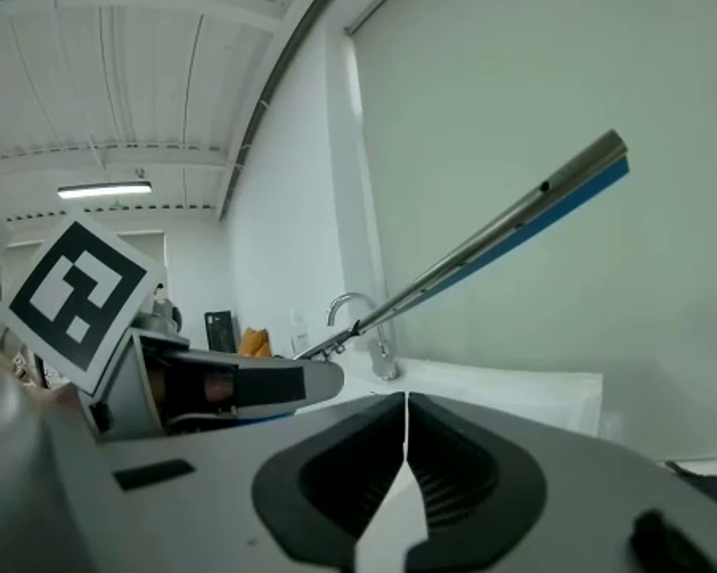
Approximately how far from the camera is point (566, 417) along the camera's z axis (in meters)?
0.29

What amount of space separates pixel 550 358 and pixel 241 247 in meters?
3.04

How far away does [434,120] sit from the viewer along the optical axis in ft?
2.36

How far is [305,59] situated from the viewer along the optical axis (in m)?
1.17

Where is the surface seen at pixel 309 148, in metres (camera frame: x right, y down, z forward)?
(-0.263, -0.682, 1.113)

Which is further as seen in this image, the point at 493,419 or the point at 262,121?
the point at 262,121

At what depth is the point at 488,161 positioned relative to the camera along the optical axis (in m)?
0.59

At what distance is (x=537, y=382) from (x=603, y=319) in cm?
25.2

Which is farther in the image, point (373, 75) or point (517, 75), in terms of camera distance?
point (373, 75)

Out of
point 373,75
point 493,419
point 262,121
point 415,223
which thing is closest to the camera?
point 493,419

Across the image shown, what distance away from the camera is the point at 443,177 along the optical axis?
2.377ft

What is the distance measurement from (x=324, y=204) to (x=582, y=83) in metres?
1.00

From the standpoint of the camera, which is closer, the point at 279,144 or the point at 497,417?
the point at 497,417

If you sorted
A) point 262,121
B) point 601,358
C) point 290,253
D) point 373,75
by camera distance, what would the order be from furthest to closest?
point 262,121, point 290,253, point 373,75, point 601,358

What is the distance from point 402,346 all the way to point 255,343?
1.57 metres

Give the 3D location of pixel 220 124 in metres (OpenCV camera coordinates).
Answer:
(-1.532, -1.665, 2.157)

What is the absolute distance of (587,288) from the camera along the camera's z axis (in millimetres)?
419

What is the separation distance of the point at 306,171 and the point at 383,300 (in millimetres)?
748

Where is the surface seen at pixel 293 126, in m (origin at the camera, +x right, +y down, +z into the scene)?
(-0.420, -0.948, 1.289)

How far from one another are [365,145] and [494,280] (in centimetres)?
86.6

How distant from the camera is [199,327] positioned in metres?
3.83

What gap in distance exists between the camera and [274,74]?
5.087 ft

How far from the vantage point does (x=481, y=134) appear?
58.7cm
